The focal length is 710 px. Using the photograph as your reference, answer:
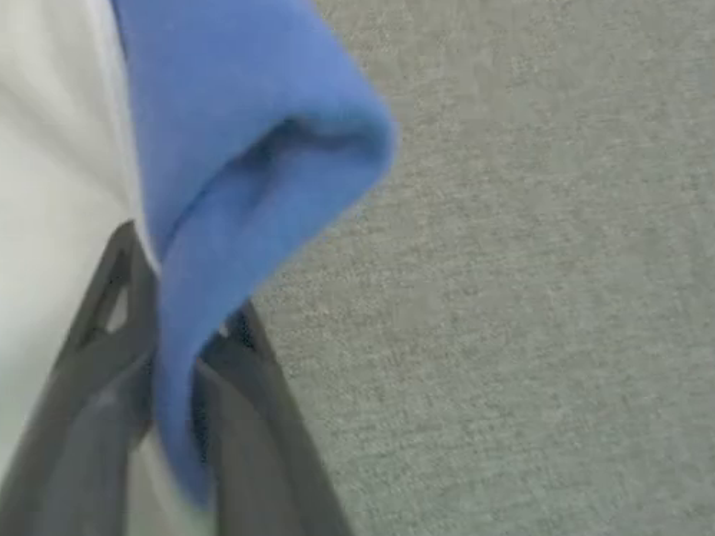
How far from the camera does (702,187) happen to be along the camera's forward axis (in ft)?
0.614

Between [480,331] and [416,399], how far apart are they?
0.020m

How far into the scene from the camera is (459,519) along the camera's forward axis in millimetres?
156

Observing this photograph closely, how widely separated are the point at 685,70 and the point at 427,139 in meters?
0.067

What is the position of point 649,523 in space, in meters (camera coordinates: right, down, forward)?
(0.054, 0.049, 0.165)

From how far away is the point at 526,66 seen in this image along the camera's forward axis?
185 millimetres

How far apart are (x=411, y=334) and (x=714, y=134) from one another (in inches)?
3.49

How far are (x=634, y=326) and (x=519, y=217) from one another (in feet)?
0.104

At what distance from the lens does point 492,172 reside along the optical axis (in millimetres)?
177

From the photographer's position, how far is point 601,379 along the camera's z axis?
0.558 feet

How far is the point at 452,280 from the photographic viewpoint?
168 mm

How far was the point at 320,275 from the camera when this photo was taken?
162 mm

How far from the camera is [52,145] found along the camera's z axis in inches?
5.80

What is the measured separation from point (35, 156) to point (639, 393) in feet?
0.451

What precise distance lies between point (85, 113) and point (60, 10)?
0.074 ft

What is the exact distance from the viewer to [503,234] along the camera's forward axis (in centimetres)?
17.4

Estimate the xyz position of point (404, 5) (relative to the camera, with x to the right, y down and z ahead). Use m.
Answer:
(0.013, -0.066, 0.182)

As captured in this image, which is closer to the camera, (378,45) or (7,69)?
(7,69)

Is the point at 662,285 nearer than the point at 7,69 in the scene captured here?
No

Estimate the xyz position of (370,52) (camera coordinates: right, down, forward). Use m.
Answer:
(0.004, -0.052, 0.176)
